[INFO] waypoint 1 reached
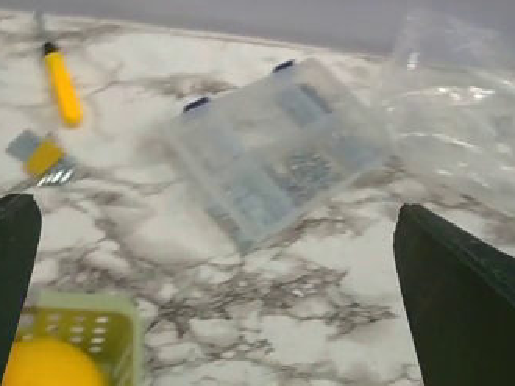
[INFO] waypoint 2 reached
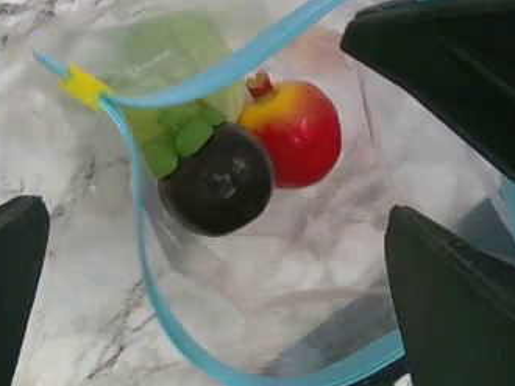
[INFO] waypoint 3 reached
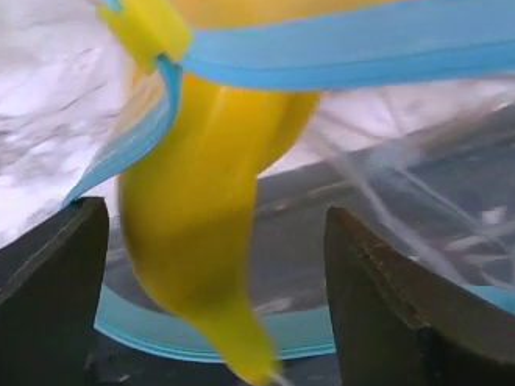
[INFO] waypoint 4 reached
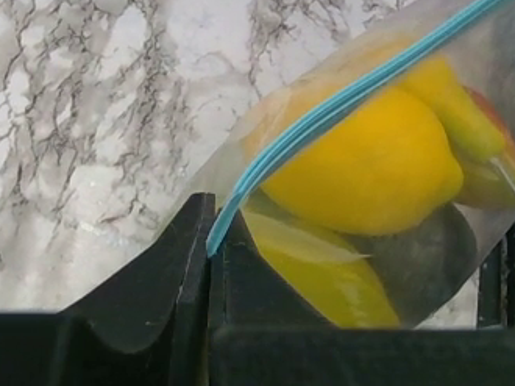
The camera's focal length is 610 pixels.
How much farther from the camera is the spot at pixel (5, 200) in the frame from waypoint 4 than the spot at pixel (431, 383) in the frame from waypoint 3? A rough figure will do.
11 in

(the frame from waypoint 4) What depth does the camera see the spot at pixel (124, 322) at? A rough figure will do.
3 in

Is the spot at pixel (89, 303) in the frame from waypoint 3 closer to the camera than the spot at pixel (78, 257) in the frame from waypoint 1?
Yes

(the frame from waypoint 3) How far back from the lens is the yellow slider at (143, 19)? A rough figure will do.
5 in

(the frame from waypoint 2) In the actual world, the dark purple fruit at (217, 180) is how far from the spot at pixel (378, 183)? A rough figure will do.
9 in

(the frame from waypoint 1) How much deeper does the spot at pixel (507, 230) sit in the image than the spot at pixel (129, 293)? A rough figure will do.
6 in

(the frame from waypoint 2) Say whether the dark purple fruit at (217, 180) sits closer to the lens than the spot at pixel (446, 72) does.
No

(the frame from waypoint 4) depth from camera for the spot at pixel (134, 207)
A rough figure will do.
14 in

